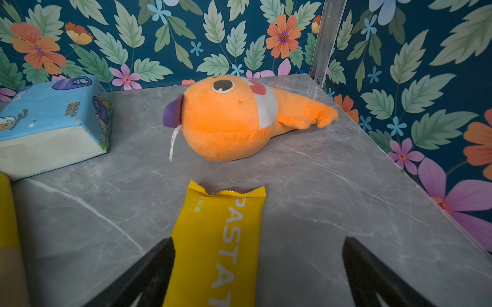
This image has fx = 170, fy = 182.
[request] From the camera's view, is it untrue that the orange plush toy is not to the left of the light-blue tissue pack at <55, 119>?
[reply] no
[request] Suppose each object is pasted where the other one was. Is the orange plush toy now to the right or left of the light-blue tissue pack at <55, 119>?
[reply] left
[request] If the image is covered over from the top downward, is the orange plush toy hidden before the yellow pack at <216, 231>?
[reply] yes
